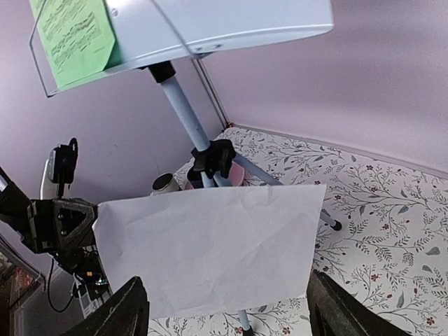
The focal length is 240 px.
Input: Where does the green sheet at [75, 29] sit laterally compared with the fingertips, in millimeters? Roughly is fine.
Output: Left 166 mm
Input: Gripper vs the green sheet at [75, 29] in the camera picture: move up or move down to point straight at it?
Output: Up
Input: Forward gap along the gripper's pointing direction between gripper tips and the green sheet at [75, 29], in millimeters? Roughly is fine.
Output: 180 mm
